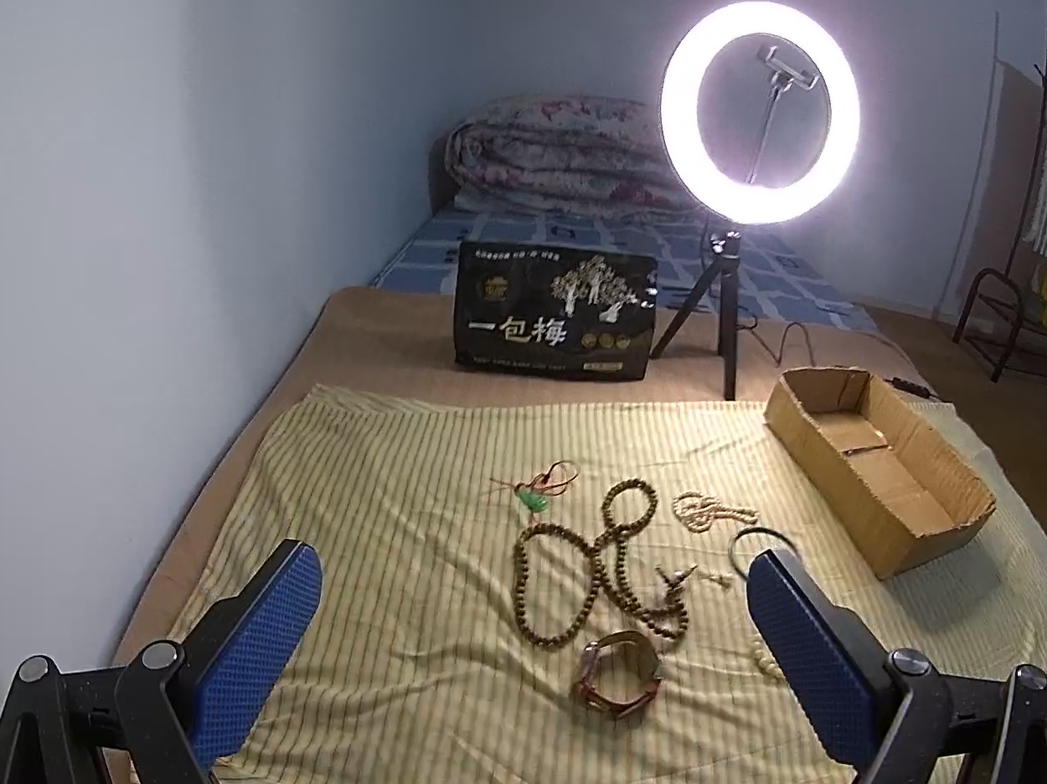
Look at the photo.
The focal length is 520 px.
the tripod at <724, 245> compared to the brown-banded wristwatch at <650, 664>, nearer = brown-banded wristwatch
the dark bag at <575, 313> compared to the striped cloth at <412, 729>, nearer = striped cloth
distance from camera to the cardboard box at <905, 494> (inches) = 17.9
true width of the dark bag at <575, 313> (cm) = 15.2
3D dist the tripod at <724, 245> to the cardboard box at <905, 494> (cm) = 35.8
